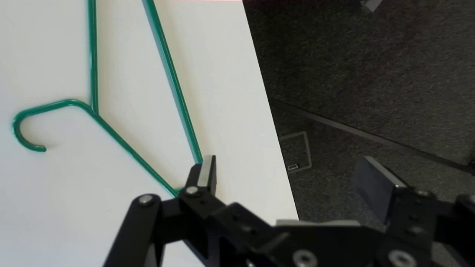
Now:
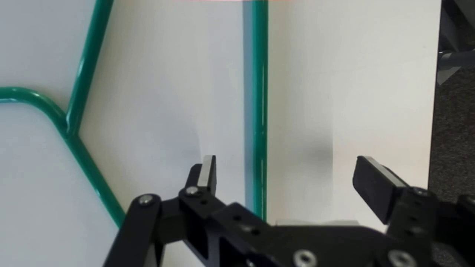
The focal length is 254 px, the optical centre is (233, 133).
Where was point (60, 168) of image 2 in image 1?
[95, 131]
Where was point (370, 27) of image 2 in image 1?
[216, 35]
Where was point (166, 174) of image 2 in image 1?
[143, 124]
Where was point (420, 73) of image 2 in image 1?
[247, 51]
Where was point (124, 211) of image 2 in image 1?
[130, 145]
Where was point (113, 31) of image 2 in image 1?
[100, 64]
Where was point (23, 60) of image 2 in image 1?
[64, 86]
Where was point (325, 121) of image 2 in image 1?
[209, 83]
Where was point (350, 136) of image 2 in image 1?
[223, 87]
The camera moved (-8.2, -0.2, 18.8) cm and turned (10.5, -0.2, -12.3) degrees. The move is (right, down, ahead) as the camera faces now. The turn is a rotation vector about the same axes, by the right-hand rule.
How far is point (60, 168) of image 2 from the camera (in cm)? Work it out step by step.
Same point in image 1: (95, 131)
Lens distortion: small
Without the rotation = (95, 131) rotated by (-10.5, 0.2, 12.3) degrees = (94, 148)
Shift in x = 94 - 60 = 34 px
Pixels from centre = 94 - 233 = -139 px
Depth = (focal length · move right - pixels from centre · move ahead) / shift = (254 · (-8.2) - (-139) · 18.8) / 34 = (-2082.8 - (-2613.2)) / 34 = 530.4 / 34 = 15.6 cm
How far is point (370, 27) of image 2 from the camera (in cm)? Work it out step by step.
Same point in image 1: (216, 35)
Lens distortion: small
Without the rotation = (216, 35) rotated by (-10.5, 0.2, 12.3) degrees = (233, 84)
Shift in x = 233 - 370 = -137 px
Pixels from centre = 233 - 233 = 0 px
Depth = (focal length · move right - pixels from centre · move ahead) / shift = (254 · (-8.2) - 0 · 18.8) / (-137) = (-2082.8 - 0) / (-137) = -2082.8 / (-137) = 15.2 cm
